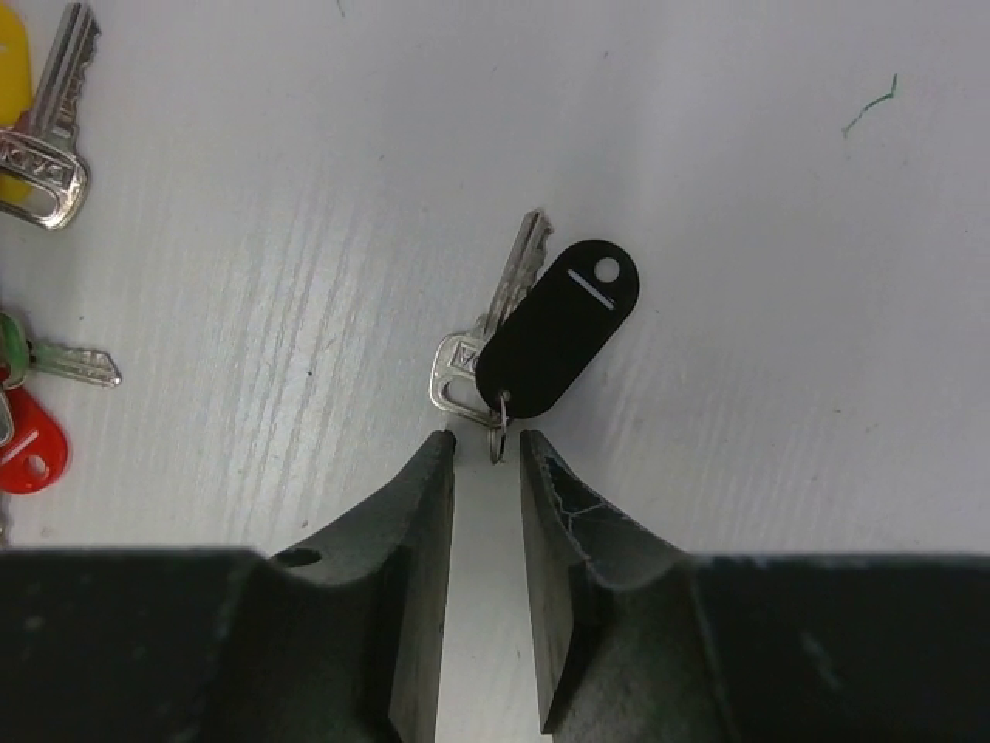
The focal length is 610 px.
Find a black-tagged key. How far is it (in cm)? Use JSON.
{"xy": [582, 301], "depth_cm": 14.4}
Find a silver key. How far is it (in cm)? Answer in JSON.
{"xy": [39, 155], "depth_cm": 14.1}
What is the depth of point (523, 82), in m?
0.140
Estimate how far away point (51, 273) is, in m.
0.149
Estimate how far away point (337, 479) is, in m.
0.154
